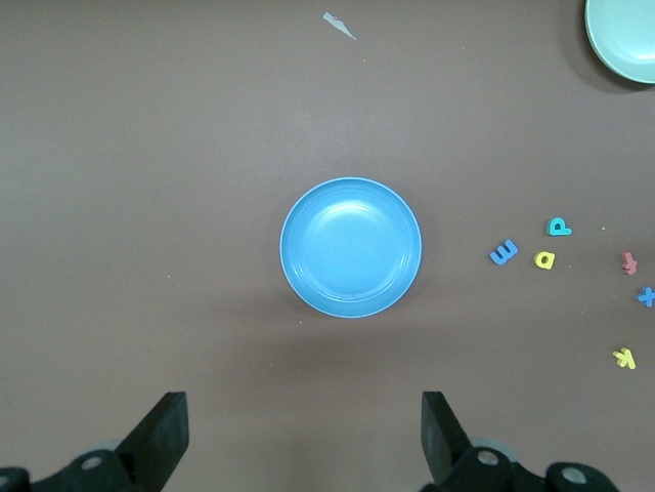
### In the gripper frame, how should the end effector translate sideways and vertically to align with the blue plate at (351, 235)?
Right: 39 mm, up: 48 mm.

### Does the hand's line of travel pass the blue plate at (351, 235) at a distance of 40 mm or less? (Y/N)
N.

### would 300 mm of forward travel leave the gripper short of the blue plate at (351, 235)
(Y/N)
Y.

